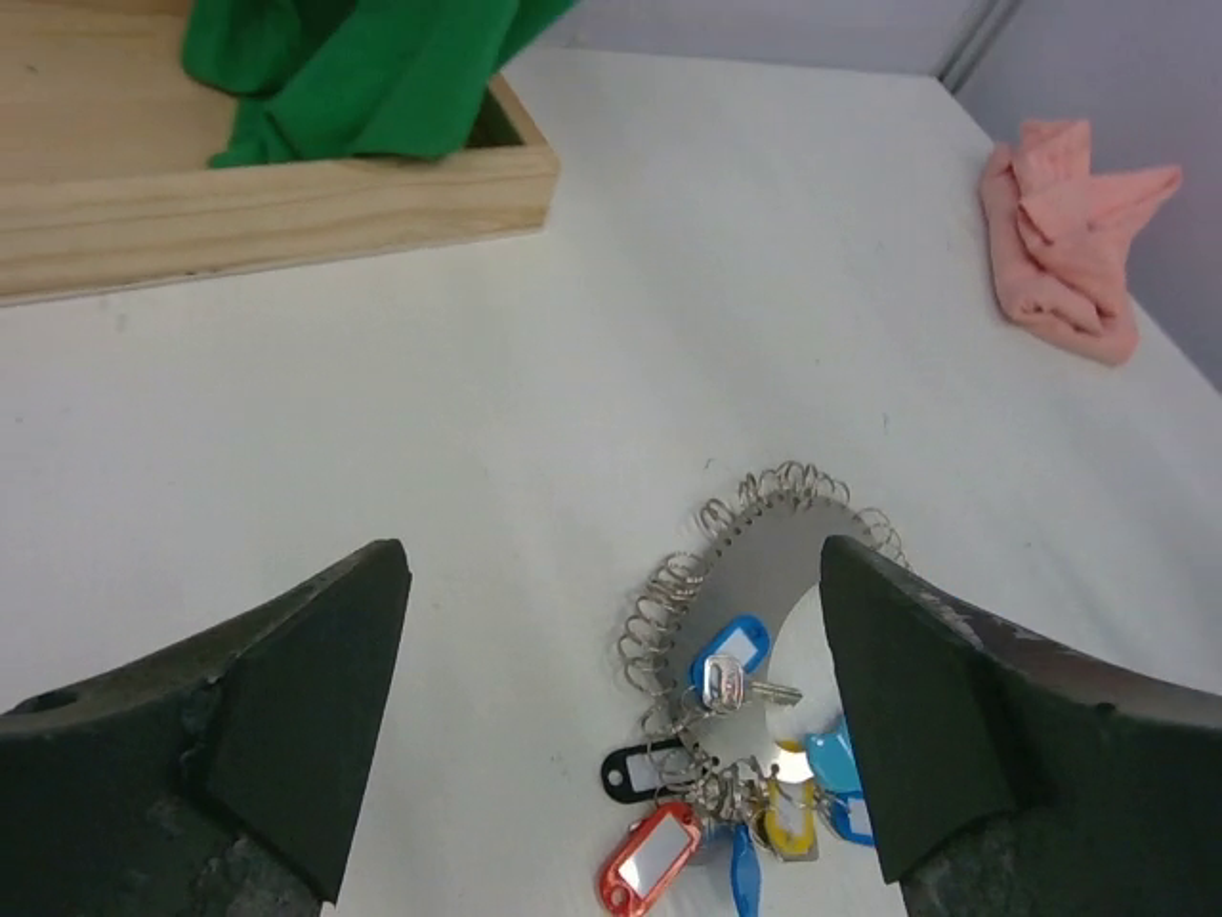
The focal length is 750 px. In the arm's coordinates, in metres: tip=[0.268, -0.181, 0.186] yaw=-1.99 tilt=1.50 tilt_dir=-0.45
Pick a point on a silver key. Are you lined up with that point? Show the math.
Silver key: at (728, 686)
Spot straight below the gripper: (480, 764)
Offset right in the picture ≈ 0.107 m
Offset up in the picture ≈ 0.038 m
Picture right, in the arm's axes = (cos(yaw), sin(yaw)) = (cos(-1.99), sin(-1.99)) = (-0.407, -0.913)
Picture up, in the arm's axes = (-sin(yaw), cos(yaw)) = (0.913, -0.407)
Move = offset right × picture right + offset up × picture up = 0.107 × (-0.407, -0.913) + 0.038 × (0.913, -0.407) = (-0.009, -0.113) m
Goal = tip + move = (0.268, -0.181) + (-0.009, -0.113) = (0.259, -0.294) m
Length of the move = √((-0.009)² + (-0.113)²) = 0.113 m
Lined up (within 0.02 m)? 0.113 ≥ 0.02, so no
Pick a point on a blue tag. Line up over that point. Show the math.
Blue tag: at (850, 816)
Spot straight below the gripper: (480, 764)
Offset right in the picture ≈ 0.161 m
Offset up in the picture ≈ -0.014 m
Picture right, in the arm's axes = (cos(yaw), sin(yaw)) = (cos(-1.99), sin(-1.99)) = (-0.407, -0.913)
Picture up, in the arm's axes = (-sin(yaw), cos(yaw)) = (0.913, -0.407)
Move = offset right × picture right + offset up × picture up = 0.161 × (-0.407, -0.913) + (-0.014) × (0.913, -0.407) = (-0.078, -0.141) m
Goal = tip + move = (0.268, -0.181) + (-0.078, -0.141) = (0.190, -0.322) m
Length of the move = √((-0.078)² + (-0.141)²) = 0.161 m
Lined up before moving (within 0.02 m)? 0.161 ≥ 0.02, so no
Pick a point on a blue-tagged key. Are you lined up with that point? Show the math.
Blue-tagged key: at (829, 753)
Spot straight below the gripper: (480, 764)
Offset right in the picture ≈ 0.153 m
Offset up in the picture ≈ 0.011 m
Picture right, in the arm's axes = (cos(yaw), sin(yaw)) = (cos(-1.99), sin(-1.99)) = (-0.407, -0.913)
Picture up, in the arm's axes = (-sin(yaw), cos(yaw)) = (0.913, -0.407)
Move = offset right × picture right + offset up × picture up = 0.153 × (-0.407, -0.913) + 0.011 × (0.913, -0.407) = (-0.052, -0.144) m
Goal = tip + move = (0.268, -0.181) + (-0.052, -0.144) = (0.216, -0.325) m
Length of the move = √((-0.052)² + (-0.144)²) = 0.153 m
Lined up (within 0.02 m)? 0.153 ≥ 0.02, so no
